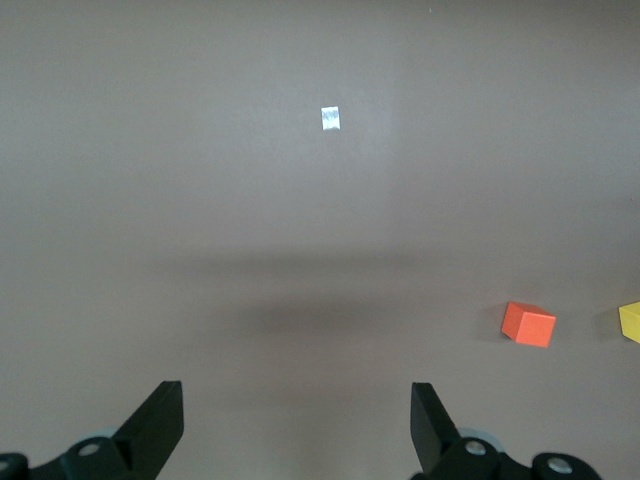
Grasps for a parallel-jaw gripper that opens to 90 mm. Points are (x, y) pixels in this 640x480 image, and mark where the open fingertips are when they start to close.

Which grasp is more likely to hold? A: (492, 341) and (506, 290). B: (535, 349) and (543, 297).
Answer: B

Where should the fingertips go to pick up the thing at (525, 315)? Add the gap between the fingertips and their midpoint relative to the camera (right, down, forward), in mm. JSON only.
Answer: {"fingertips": [[516, 348], [524, 294]], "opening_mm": 87, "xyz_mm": [301, 118, 586]}

